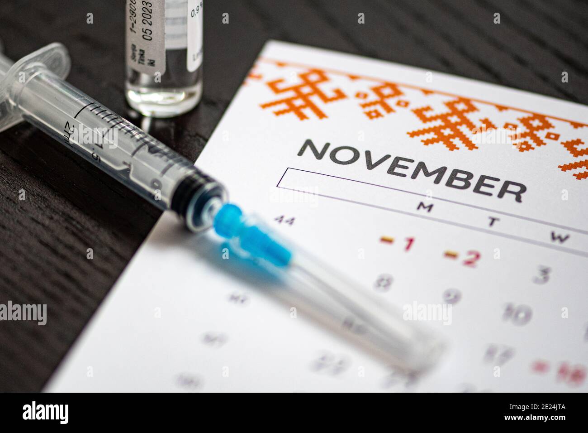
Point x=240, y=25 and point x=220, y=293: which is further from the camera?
Point x=240, y=25

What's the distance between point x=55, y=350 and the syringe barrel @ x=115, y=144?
43 mm

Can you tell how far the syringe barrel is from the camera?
190 mm

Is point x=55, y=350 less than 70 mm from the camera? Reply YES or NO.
NO

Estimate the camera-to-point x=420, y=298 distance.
175 mm

